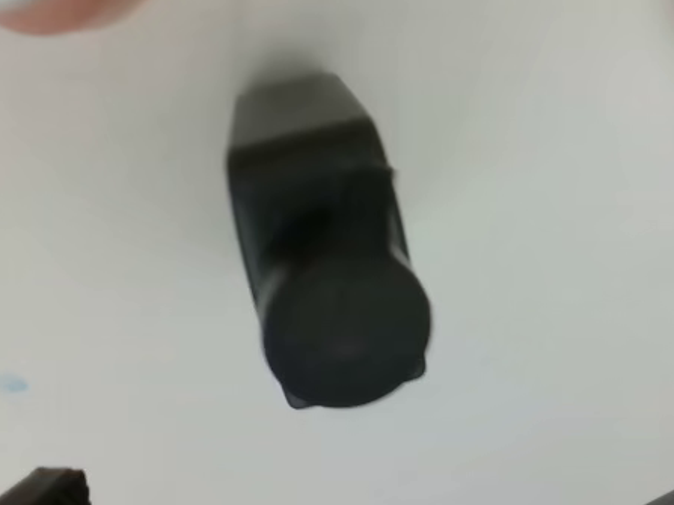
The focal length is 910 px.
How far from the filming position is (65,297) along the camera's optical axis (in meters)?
0.253

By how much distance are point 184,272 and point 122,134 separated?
0.041 m

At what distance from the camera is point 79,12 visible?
8.07 inches

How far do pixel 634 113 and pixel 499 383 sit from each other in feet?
0.301

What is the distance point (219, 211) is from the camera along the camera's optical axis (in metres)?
0.250

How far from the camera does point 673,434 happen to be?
30.4cm

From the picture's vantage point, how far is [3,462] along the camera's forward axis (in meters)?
0.268

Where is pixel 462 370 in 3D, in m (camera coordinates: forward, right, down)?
(0.284, 0.039, 0.037)

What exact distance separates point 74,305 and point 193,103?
0.212 ft

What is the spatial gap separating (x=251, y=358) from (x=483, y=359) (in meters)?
0.072

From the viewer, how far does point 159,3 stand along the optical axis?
9.08 inches

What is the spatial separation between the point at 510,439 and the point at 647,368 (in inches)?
1.97

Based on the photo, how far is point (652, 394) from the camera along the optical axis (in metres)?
0.297

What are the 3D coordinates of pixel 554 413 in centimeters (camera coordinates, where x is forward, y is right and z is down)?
(29.4, 7.1, 5.3)

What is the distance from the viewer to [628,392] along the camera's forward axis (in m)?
0.295

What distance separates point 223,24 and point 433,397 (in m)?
0.129

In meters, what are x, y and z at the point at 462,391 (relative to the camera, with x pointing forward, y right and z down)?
(0.286, 0.040, 0.044)

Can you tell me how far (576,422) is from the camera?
0.975 feet
